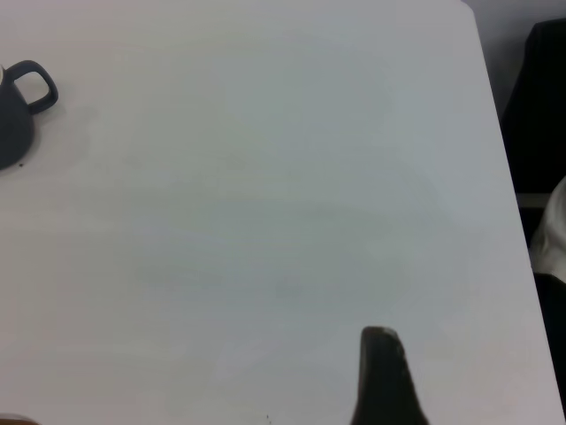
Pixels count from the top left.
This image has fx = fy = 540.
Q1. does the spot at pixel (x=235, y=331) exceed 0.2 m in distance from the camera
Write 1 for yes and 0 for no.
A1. 1

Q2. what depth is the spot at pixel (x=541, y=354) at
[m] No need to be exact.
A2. 0.48 m

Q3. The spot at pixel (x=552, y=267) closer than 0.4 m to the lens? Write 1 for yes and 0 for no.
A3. 0

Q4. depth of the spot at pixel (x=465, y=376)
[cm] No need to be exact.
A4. 46 cm

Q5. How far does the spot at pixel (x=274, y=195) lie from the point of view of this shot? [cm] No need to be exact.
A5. 54 cm

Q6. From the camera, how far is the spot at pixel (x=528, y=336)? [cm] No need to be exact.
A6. 48 cm

